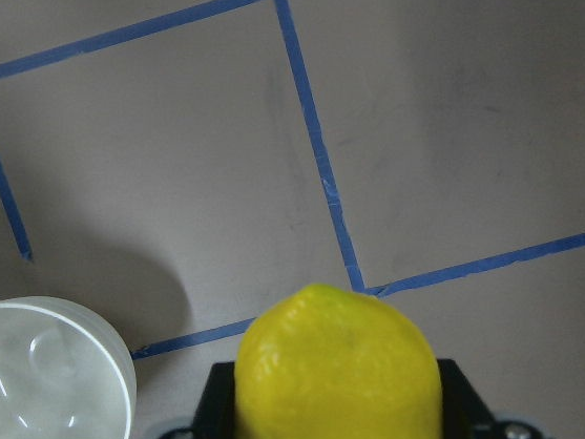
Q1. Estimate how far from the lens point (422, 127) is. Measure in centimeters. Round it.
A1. 36 centimeters

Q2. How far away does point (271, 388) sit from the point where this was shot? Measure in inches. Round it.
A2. 5 inches

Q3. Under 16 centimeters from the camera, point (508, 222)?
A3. nope

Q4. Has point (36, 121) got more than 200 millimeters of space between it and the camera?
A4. yep

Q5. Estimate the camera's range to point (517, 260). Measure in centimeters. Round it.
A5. 38 centimeters

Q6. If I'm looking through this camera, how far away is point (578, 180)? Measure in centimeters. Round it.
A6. 37 centimeters

